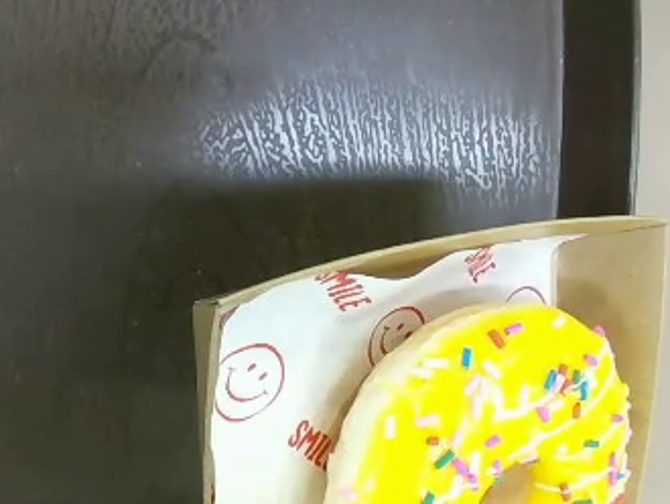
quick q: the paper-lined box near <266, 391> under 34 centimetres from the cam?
Yes

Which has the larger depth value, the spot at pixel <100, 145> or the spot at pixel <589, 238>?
The spot at pixel <100, 145>

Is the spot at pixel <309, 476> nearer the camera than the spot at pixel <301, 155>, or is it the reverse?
The spot at pixel <309, 476>

